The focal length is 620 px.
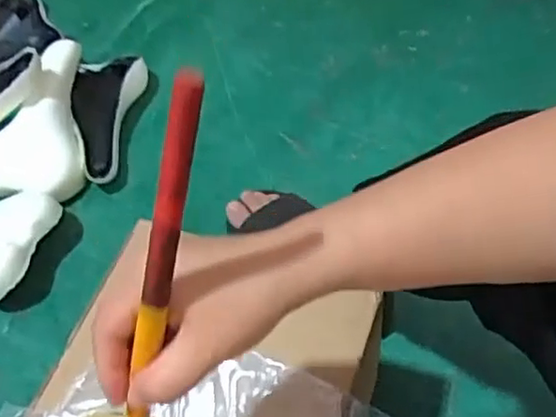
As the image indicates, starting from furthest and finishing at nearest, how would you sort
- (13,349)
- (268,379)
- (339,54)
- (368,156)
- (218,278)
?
(339,54), (368,156), (13,349), (268,379), (218,278)

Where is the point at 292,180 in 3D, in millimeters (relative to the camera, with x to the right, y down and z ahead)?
(21, -41, 914)

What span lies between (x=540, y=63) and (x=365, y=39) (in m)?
0.300

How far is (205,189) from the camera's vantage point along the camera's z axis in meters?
0.895

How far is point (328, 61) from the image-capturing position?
106.8cm

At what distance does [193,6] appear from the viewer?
116.1 cm

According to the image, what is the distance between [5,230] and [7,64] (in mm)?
263

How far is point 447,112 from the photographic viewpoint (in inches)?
39.66

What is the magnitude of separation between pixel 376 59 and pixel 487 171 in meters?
0.778

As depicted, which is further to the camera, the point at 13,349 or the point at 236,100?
the point at 236,100

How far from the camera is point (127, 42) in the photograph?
112.5 cm

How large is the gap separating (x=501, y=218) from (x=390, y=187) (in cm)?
5.9

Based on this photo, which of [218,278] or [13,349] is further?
[13,349]

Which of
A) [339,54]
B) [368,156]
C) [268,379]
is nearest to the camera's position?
[268,379]

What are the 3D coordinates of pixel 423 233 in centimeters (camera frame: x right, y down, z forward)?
(7.5, 1.3, 32.0)

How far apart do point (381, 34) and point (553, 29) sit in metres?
0.305

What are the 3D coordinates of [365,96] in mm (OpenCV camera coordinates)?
(143, -184, 1021)

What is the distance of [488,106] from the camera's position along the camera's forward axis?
40.30 inches

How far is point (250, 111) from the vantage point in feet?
3.257

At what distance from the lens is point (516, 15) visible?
1101 mm

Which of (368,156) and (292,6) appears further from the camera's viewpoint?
(292,6)

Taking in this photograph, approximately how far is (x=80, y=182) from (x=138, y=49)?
1.032 feet

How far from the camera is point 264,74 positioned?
3.462 feet
